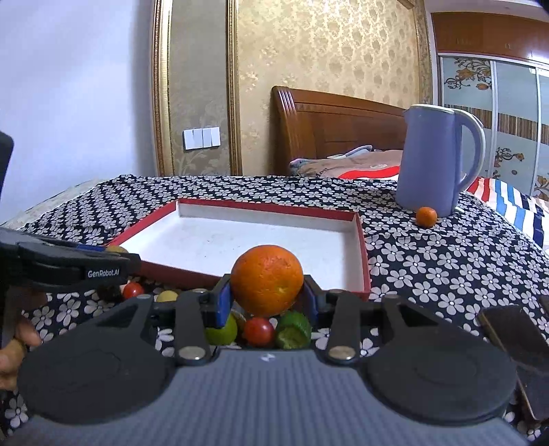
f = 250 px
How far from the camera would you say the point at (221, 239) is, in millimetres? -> 385 millimetres from the camera.
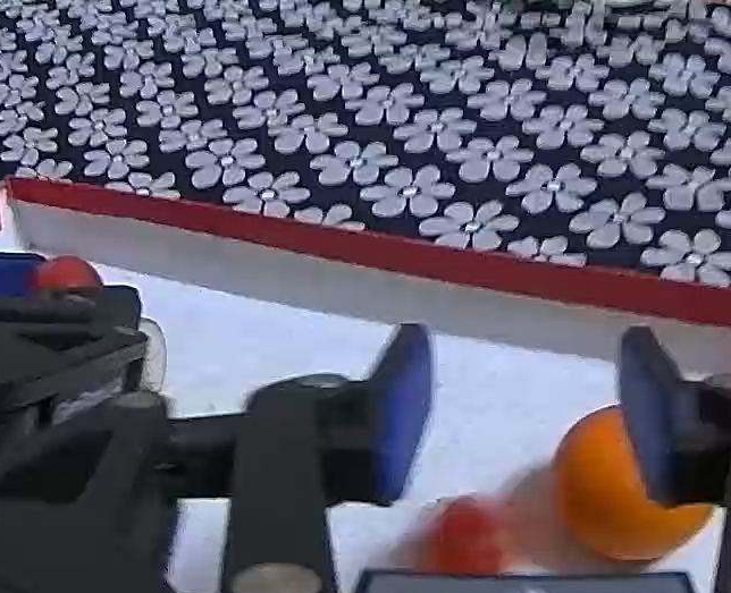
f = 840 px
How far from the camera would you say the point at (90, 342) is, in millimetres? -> 163 millimetres from the camera.
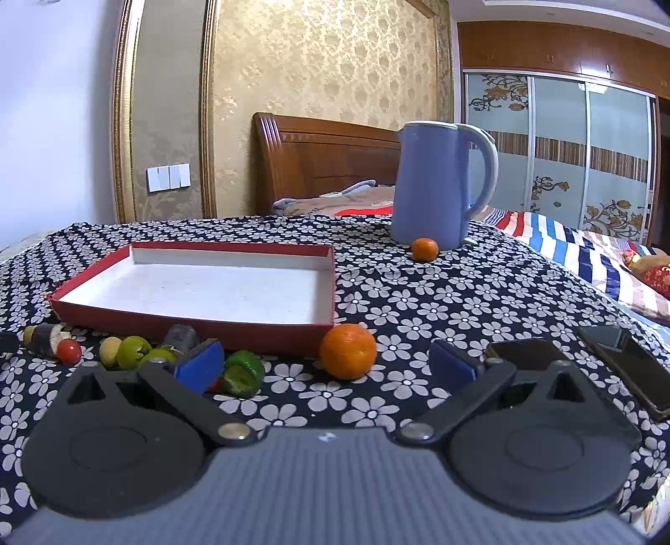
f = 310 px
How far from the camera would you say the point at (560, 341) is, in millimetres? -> 255 millimetres from the camera.
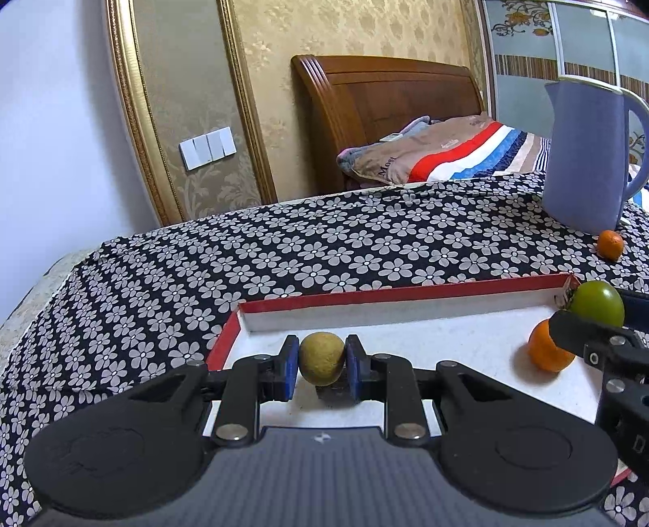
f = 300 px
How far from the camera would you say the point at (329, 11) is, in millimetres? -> 978 millimetres from the camera.
